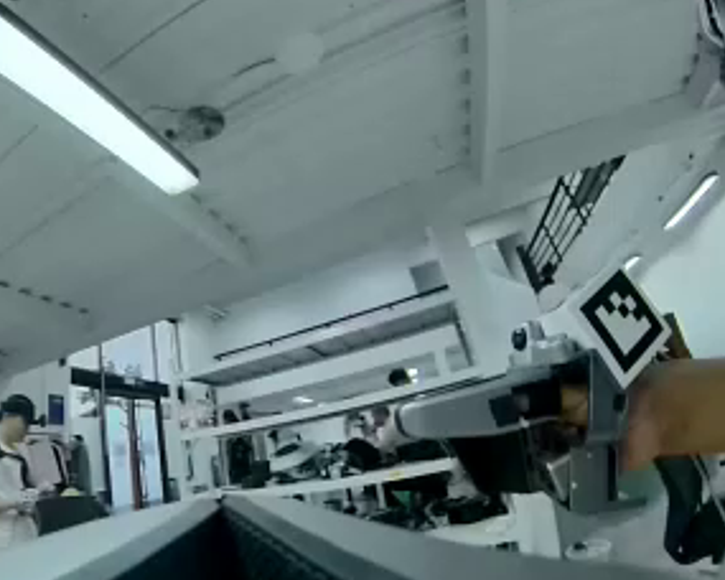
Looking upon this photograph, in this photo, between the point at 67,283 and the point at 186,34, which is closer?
the point at 186,34

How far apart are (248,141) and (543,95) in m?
2.014

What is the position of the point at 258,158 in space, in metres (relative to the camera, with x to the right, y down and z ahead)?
(-0.619, -0.839, 2.303)

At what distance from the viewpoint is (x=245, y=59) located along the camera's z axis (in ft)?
5.344

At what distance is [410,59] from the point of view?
6.524 ft

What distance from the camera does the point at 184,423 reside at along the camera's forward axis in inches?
93.32

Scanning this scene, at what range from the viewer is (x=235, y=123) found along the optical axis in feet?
6.445

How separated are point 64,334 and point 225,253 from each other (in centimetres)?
238.3

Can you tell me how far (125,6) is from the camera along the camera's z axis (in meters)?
1.137

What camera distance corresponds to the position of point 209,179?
7.570ft

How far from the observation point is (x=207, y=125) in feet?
4.745

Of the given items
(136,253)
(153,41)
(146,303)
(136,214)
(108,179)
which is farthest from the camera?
(146,303)

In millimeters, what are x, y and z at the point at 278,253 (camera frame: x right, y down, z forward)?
(-700, -321, 3232)

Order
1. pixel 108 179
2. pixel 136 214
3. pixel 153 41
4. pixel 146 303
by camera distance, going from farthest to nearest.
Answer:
pixel 146 303
pixel 136 214
pixel 108 179
pixel 153 41

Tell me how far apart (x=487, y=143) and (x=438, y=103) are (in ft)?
1.486

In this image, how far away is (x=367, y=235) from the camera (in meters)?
3.133

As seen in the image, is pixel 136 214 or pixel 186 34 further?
pixel 136 214

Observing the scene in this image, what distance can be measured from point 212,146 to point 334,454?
2.039m

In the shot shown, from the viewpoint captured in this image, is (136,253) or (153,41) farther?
(136,253)

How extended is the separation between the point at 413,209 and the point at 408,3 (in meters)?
1.626

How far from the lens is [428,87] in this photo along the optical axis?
2.222 m

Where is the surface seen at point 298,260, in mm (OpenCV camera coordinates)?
(-519, -248, 3198)

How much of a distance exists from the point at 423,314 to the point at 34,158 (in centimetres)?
247.8
